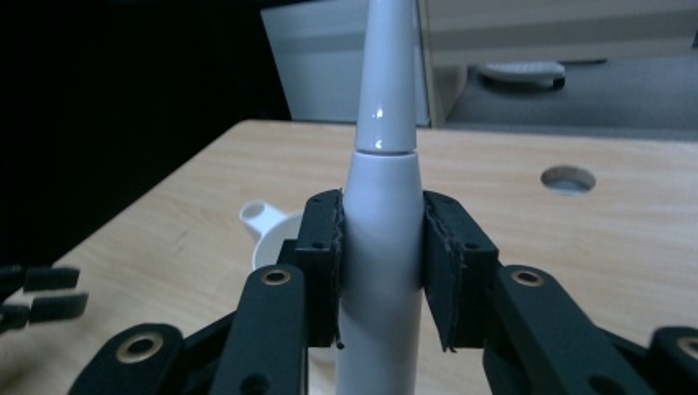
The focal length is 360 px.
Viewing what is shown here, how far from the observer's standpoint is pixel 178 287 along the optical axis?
37.5 cm

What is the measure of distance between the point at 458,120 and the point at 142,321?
5.112 ft

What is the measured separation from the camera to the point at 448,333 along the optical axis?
0.254ft

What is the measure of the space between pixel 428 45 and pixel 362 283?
1409mm

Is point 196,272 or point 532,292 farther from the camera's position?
point 196,272

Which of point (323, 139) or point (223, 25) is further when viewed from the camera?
point (223, 25)

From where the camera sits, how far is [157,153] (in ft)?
4.13

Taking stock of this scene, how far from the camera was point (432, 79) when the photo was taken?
1.46 meters

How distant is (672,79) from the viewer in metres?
1.52

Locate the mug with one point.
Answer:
(269, 236)

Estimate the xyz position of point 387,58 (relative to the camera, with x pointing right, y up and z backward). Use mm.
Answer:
(10, 34, -87)

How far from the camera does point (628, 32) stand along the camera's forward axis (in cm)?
106.4

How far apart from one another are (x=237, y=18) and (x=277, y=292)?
1531mm

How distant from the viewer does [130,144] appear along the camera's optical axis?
117.6 cm

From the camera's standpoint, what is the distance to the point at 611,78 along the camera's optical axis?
1641 millimetres

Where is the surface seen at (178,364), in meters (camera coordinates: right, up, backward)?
(-0.027, -0.027, -0.056)

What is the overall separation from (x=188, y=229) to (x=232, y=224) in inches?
2.45

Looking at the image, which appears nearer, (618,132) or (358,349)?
(358,349)
